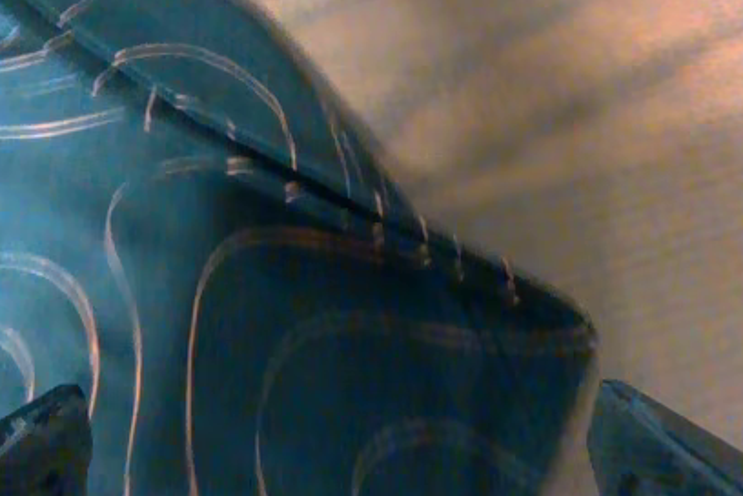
which direction should the robot hand go, and how much, to face the fabric at (79, 201) straight on
Reply in plain English.
Answer:
Go 5.9 centimeters to the left and 1.8 centimeters up.
How much further along its pointing direction must the tool tip go to reach the level of the fabric at (79, 201)? Reply in plain English.
Answer:
5.3 centimeters.
